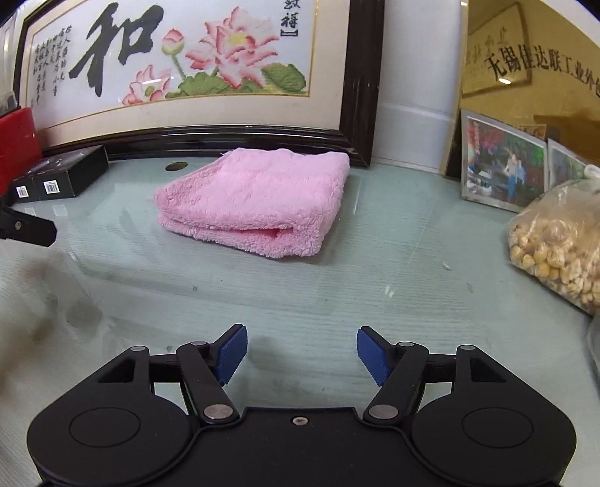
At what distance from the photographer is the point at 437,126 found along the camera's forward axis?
15.45 inches

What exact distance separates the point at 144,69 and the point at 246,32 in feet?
0.589

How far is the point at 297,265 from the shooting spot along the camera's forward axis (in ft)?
0.743

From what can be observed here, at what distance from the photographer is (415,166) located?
1.352 ft

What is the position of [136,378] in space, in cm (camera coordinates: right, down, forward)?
(-4.8, 3.3, 6.6)

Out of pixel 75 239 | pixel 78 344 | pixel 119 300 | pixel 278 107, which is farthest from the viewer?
pixel 278 107

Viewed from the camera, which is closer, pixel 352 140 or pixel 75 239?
pixel 75 239

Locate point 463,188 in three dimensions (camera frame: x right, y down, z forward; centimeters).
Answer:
(22.5, -10.4, 33.8)

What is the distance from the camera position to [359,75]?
1.007ft

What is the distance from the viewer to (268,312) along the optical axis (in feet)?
0.623

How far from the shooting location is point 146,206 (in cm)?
28.6

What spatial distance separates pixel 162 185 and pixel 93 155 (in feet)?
0.525

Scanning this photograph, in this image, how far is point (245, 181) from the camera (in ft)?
0.888

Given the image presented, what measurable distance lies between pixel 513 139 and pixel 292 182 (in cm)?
36.4

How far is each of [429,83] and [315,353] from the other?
43.8 centimetres

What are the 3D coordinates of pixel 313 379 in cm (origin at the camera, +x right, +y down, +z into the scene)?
(0.6, 6.8, 15.4)

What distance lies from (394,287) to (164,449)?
0.199 meters

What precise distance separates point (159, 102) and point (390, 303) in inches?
17.17

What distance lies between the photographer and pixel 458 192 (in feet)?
1.184

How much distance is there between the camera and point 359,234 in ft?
0.862

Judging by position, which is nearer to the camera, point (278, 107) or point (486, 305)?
point (486, 305)

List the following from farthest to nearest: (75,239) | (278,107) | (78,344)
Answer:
(278,107)
(75,239)
(78,344)

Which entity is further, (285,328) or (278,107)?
(278,107)
